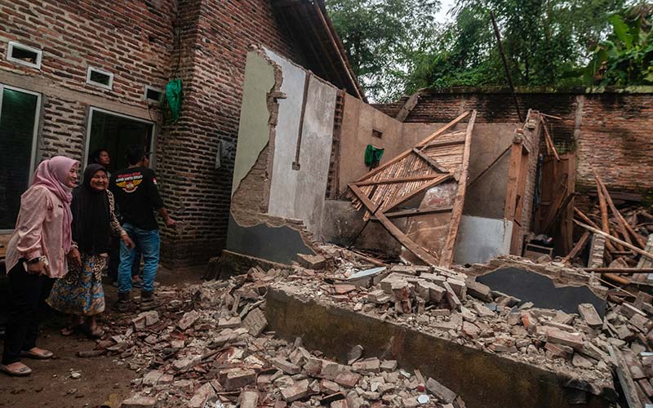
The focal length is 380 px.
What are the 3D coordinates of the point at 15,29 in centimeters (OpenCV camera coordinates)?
(-428, -240, 525)

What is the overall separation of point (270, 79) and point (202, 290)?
137 inches

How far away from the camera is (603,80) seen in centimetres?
1238

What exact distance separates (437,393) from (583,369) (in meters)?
1.21

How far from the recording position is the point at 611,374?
3119 millimetres

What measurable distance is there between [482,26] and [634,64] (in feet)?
17.6

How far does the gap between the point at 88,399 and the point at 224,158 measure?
17.2 ft

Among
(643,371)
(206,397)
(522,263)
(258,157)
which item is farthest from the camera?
(258,157)

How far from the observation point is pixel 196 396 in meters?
3.12

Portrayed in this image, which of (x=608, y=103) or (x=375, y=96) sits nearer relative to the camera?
(x=608, y=103)

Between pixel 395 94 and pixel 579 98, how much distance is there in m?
7.76

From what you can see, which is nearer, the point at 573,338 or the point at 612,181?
the point at 573,338

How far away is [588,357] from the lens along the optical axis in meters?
3.30

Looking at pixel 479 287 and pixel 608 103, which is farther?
pixel 608 103

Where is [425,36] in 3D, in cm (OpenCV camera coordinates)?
(454, -768, 1745)

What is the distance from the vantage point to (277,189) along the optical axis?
21.1 feet

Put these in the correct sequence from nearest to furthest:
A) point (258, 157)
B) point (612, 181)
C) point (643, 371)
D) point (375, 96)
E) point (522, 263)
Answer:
point (643, 371)
point (522, 263)
point (258, 157)
point (612, 181)
point (375, 96)

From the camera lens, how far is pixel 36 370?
3.37 m

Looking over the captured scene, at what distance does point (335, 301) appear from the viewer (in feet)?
13.4

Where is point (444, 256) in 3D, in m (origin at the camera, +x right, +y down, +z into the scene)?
(1.93, 0.86, 6.22)

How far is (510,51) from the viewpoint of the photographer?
14250 mm

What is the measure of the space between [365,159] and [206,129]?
11.3ft

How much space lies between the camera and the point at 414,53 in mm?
16516
